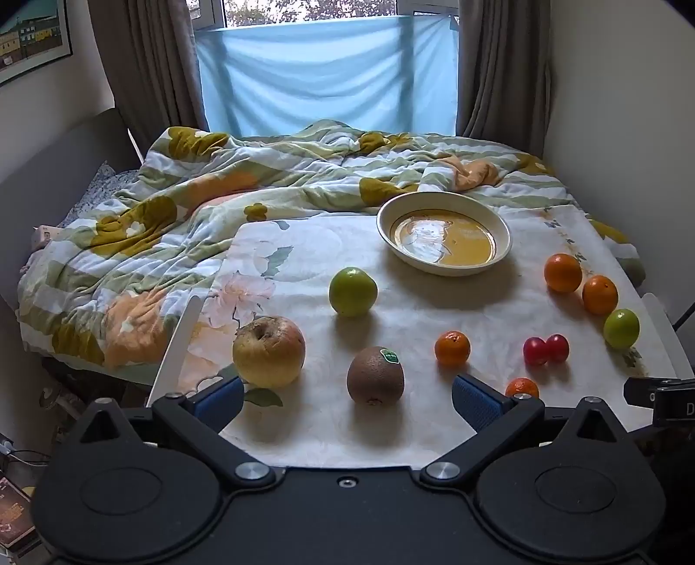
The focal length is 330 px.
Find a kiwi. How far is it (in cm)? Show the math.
Pixel: (375, 375)
Edge pixels: (375, 346), (375, 405)
Size in the image = 405 - 346 = 59 px
Real size: about 5.4 cm
Depth = focal length * real size / size in the image = 330 * 5.4 / 59 = 30.2 cm
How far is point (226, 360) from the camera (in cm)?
33.8
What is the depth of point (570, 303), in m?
0.36
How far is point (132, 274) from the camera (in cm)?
73.8
